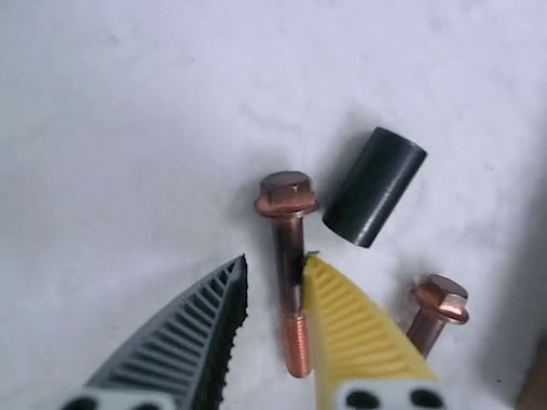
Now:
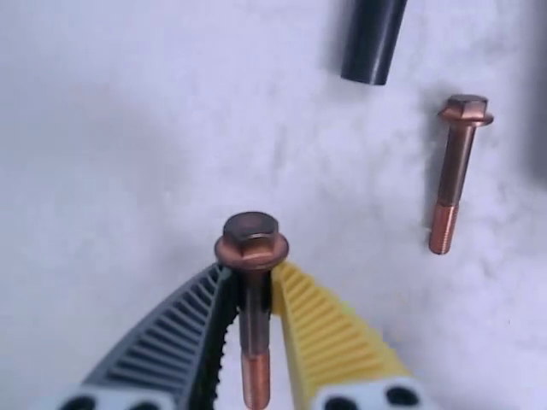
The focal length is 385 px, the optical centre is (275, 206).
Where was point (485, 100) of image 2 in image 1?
[466, 295]
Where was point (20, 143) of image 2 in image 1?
out of view
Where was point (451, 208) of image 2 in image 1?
hidden
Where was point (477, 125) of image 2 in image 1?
[450, 321]
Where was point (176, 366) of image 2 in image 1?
on the gripper
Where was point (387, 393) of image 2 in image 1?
on the gripper
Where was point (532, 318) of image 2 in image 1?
out of view
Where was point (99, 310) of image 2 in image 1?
out of view
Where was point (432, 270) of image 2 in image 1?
out of view
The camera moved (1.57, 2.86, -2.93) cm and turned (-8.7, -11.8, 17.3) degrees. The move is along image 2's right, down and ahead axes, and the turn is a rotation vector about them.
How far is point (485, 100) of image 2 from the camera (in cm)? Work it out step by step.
Same point in image 1: (466, 295)
Lens distortion: small
Without the rotation = (466, 295) rotated by (8.7, 11.8, -17.3) degrees = (585, 163)
Shift in x = 585 - 485 = 100 px
Pixels from centre = 585 - 275 = 310 px
Depth = (focal length * move right - pixels from centre * move ahead) / shift = (385 * 1.57 - 310 * (-2.93)) / 100 = (604.45 - (-908.3)) / 100 = 1512.75 / 100 = 15.1 cm
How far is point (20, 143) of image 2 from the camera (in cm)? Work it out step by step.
Same point in image 1: out of view, so can't triangulate
Estimated depth: about 17.4 cm
